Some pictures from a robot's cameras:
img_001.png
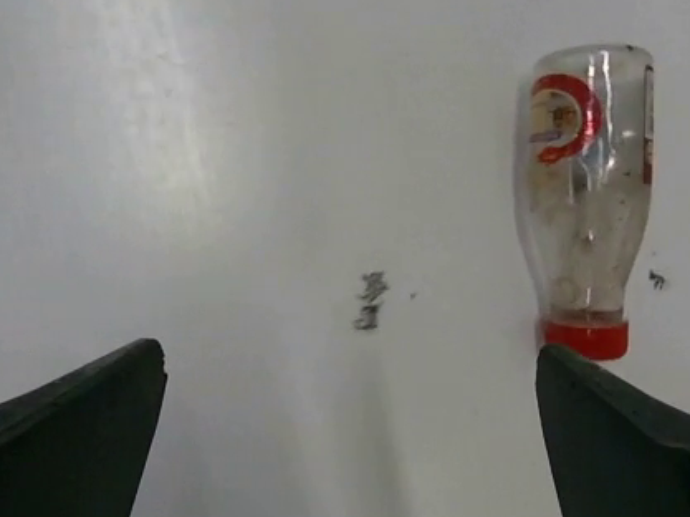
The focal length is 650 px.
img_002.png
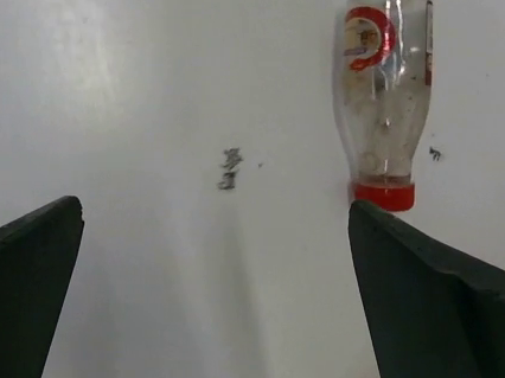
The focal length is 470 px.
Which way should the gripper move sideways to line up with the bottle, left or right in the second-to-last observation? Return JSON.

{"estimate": "right"}

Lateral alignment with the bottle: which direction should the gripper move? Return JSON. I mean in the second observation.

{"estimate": "right"}

